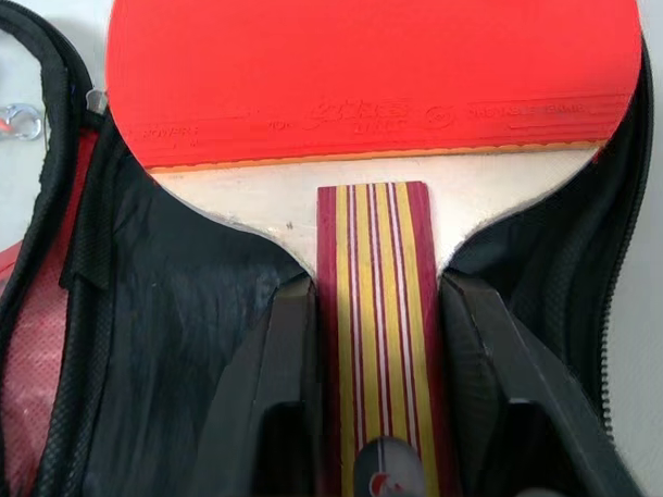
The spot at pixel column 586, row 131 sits 101 millimetres from the camera.
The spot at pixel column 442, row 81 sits 103 millimetres from the camera.
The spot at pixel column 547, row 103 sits 101 millimetres from the camera.
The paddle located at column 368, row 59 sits 106 millimetres from the camera.
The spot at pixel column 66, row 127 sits 141 millimetres from the camera.
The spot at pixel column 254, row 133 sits 106 millimetres from the camera.
